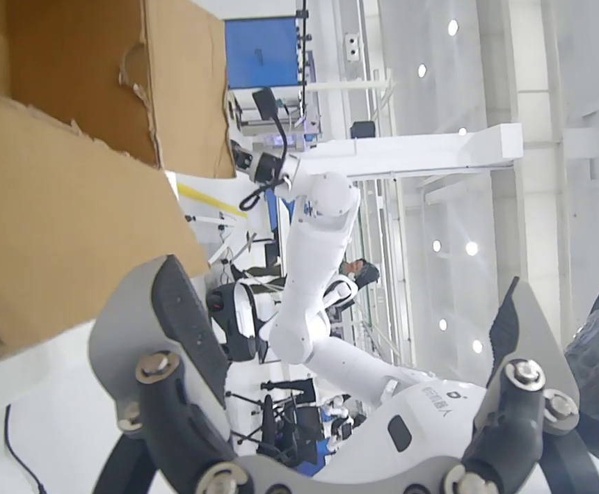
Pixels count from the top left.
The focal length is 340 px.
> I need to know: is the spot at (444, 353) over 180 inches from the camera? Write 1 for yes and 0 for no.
1
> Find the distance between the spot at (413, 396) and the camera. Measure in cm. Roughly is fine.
about 40 centimeters
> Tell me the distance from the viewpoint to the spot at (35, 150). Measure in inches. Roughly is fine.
about 8 inches
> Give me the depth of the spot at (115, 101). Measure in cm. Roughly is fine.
about 40 centimeters
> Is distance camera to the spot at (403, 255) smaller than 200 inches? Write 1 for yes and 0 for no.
0
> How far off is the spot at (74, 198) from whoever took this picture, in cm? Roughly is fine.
about 22 centimeters
